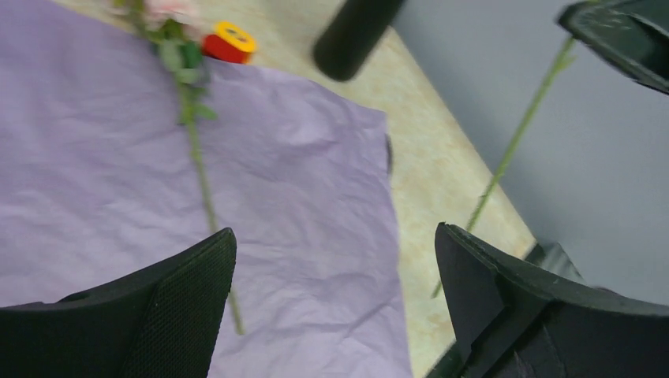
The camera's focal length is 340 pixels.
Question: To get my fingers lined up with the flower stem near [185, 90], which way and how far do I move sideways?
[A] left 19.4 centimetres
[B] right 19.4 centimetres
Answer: [A] left 19.4 centimetres

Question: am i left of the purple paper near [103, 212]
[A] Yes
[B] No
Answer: [B] No

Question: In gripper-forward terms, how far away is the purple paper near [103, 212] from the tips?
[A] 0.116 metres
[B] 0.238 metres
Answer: [A] 0.116 metres

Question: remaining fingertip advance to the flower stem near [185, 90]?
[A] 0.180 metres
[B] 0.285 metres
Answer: [B] 0.285 metres

